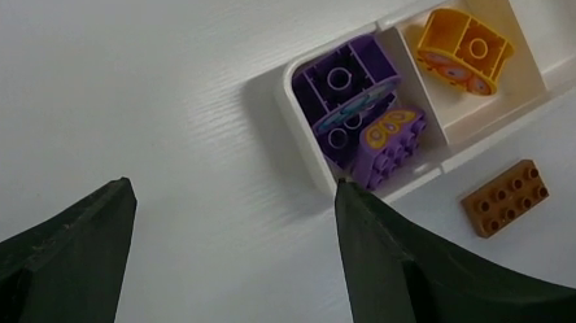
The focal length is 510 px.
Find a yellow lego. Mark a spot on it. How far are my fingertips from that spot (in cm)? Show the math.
Where the fingertips would meet: pixel (232, 192), depth ≈ 14.9 cm
Yellow lego: pixel (459, 49), depth ≈ 33.2 cm
Forward = object depth - fingertip depth = 33.2 - 14.9 = 18.3 cm
Right of the fingertips ≈ 14.1 cm
Down from the fingertips ≈ -7.0 cm
Distance = √(forward² + right² + down²) = √(18.3² + 14.1² + (-7.0)²) = 24.1 cm
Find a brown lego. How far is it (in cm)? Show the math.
Location: (516, 190)
Opposite edges: (493, 180), (517, 217)
Size in pixels = √((517 - 493)² + (217 - 180)²) = 44 px
Real size ≈ 3.2 cm
Distance from the camera = focal length · real size / size in pixels = 510 · 3.2 / 44 = 37.1 cm
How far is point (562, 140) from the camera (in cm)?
39.3
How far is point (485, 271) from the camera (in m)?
0.081
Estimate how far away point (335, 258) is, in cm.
34.6
